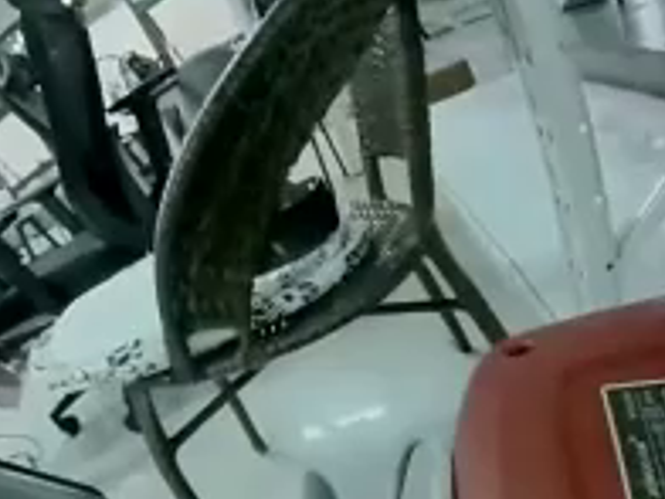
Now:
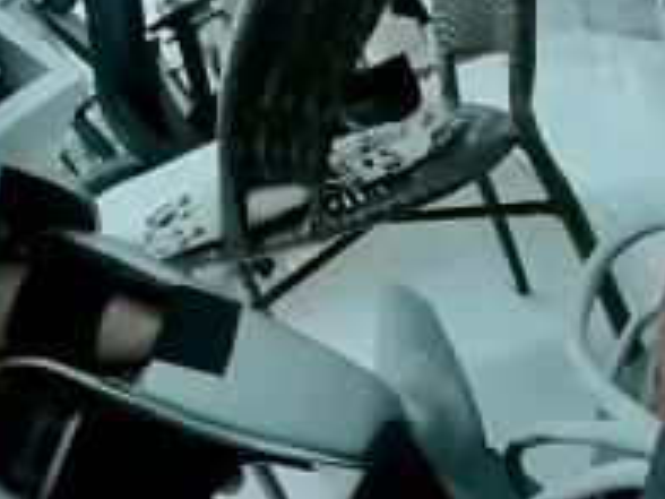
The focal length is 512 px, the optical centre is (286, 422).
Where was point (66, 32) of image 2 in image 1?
[27, 113]
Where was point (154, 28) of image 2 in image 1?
[114, 110]
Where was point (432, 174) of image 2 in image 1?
[348, 297]
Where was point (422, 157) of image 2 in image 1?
[337, 282]
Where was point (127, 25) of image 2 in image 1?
[86, 115]
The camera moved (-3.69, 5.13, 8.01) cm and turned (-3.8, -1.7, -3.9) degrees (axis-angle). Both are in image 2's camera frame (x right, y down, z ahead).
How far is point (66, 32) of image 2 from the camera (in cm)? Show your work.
In image 1: (27, 113)
Lens distortion: too large to triangulate
Estimated depth ~ 116.4 cm
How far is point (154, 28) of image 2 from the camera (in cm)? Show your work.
In image 1: (114, 110)
Lens distortion: too large to triangulate
Estimated depth ~ 111.5 cm
